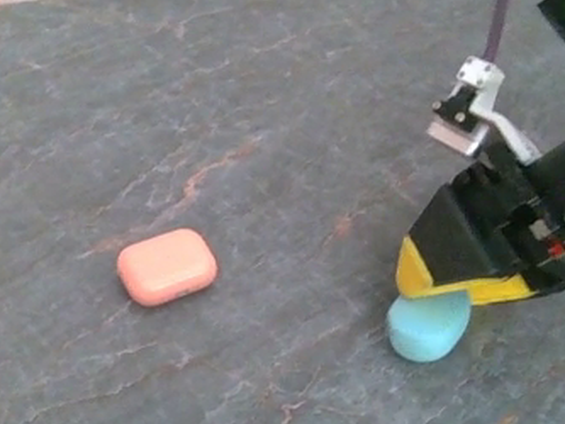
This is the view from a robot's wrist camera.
Q1. how big is the pink case at pixel (168, 267) lengthwise
A1. Around 2.4 in

Q2. Find the distance between the pink case at pixel (168, 267) and the camera.
A2. Around 16.4 in

Q3. How far is the teal case at pixel (428, 331) from where the picture was taken?
A3. Around 15.5 in

